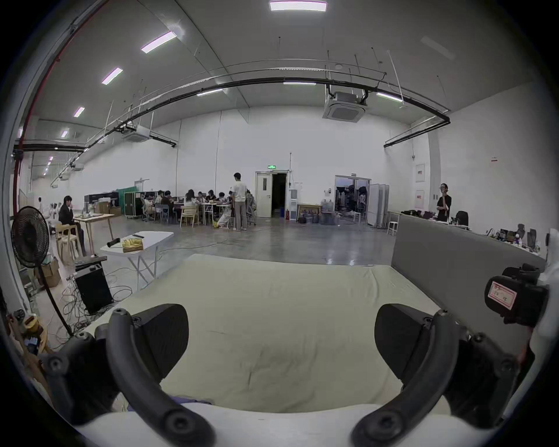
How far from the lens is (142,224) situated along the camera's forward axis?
4818mm

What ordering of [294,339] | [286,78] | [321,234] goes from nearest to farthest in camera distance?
[294,339] < [286,78] < [321,234]

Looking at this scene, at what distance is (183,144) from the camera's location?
6712mm

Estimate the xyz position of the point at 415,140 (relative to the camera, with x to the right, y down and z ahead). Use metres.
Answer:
(6.367, -3.950, 5.390)

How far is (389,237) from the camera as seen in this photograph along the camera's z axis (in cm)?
450.5

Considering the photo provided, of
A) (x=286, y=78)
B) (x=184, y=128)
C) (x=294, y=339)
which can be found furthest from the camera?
(x=184, y=128)

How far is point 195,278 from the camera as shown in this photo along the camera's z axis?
41.75 inches

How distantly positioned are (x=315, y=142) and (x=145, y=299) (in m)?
7.158

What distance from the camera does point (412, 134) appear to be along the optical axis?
4.030 metres

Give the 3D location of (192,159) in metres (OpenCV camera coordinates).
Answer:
(-4.142, -3.070, 6.809)

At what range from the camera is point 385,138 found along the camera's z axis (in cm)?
585.1

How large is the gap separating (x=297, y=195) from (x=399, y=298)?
19.995 feet

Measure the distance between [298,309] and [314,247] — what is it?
280.4 cm

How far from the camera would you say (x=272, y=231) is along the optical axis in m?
4.867

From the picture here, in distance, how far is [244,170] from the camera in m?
6.742

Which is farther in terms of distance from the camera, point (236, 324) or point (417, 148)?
point (417, 148)

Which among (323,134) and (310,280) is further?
(323,134)

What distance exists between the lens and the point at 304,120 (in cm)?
612.9

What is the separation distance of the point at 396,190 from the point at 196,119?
10070mm

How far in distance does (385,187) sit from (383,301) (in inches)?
241.97

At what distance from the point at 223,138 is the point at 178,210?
3779mm

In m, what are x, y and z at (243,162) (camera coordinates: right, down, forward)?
(-1.561, -2.627, 6.680)

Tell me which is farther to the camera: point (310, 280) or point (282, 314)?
point (310, 280)
